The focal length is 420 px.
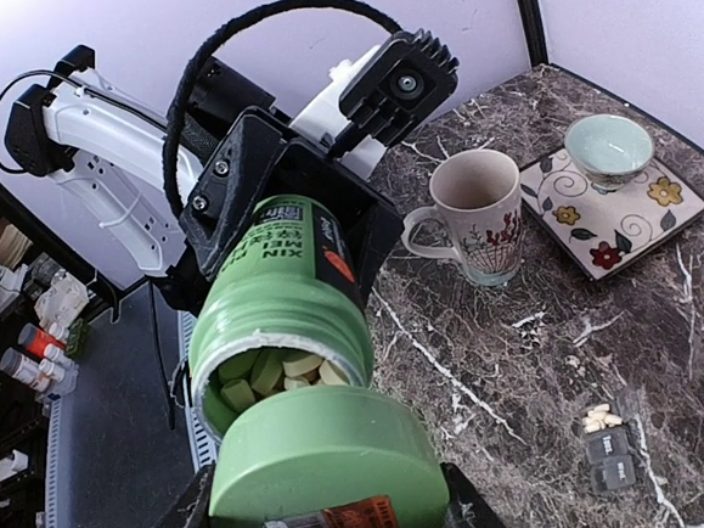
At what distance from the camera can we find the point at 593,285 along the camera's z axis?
0.421 metres

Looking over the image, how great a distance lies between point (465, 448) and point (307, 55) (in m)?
0.603

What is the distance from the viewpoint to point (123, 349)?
0.665 m

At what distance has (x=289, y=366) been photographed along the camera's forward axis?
4.03 inches

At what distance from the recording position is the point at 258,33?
22.54 inches

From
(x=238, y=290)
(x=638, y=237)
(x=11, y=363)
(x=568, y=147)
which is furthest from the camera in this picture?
(x=11, y=363)

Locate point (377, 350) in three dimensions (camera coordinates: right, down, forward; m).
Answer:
(0.030, 0.102, 0.483)

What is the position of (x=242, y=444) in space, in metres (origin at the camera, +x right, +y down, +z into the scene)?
(-0.020, 0.033, 0.070)

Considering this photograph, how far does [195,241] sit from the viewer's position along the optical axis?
0.170 metres

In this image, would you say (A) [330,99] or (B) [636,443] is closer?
(A) [330,99]

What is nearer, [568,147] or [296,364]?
[296,364]

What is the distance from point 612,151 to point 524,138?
0.537ft

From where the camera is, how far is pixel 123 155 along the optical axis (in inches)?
12.27

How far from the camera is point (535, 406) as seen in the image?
0.372 metres

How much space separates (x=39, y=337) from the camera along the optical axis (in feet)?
2.209

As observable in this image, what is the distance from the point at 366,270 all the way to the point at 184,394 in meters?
0.487

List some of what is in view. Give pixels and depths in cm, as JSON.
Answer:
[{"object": "green lid", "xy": [325, 487], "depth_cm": 6.6}, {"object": "patterned tile", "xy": [629, 219], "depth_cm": 43.8}, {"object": "mug", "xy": [478, 232], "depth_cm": 39.7}, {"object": "teal bowl", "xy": [606, 146], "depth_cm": 47.0}]

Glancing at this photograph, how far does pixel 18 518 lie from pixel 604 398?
3.169ft
